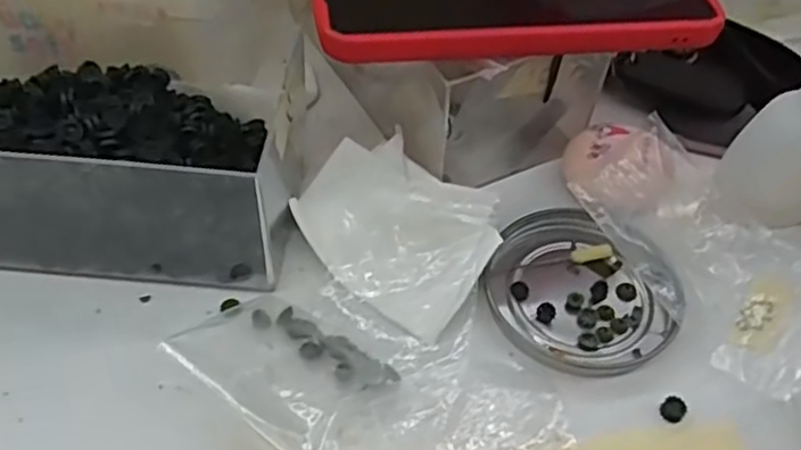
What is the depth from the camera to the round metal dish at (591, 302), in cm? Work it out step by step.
Edges: (508, 224), (626, 372)
Real span parallel to the image plane ≈ 7.9 cm
Span in the image = √((626 − 508)² + (372 − 224)²) = 189 px
Focal length ≈ 750 px
Depth = focal length × real span / span in the image = 750 × 7.9 / 189 = 31.3 cm
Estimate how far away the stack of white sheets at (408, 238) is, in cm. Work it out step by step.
Edges: (320, 170), (477, 282)
Real span parallel to the image plane ≈ 8.1 cm
Span in the image = √((477 − 320)² + (282 − 170)²) = 193 px
Depth = focal length × real span / span in the image = 750 × 8.1 / 193 = 31.5 cm
